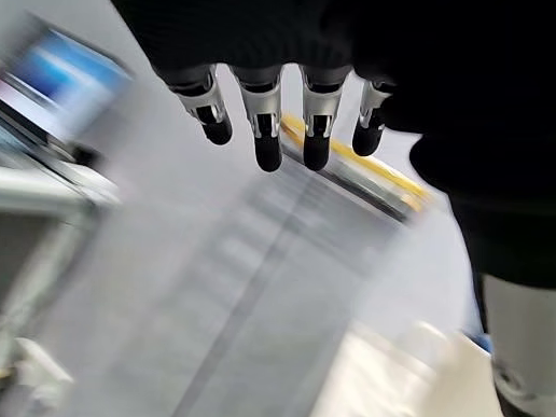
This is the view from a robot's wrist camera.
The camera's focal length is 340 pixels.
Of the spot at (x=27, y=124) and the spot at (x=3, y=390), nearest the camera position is the spot at (x=27, y=124).
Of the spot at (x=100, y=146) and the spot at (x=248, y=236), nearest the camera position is the spot at (x=248, y=236).
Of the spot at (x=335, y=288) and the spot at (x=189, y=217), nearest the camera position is the spot at (x=335, y=288).
